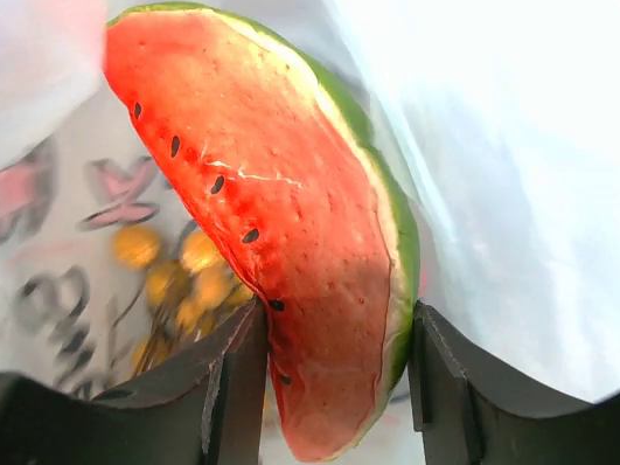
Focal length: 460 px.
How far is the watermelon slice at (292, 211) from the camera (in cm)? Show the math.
True size ≈ 11.6 cm
Opposite edges: (189, 3), (387, 401)
Apparent size = √((387 - 189)² + (401 - 3)²) = 445 px
Distance from the camera = focal length × true size / apparent size = 460 × 11.6 / 445 = 12.0 cm
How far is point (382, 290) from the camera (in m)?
0.116
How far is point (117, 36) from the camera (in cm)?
11.7
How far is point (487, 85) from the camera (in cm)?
30.8
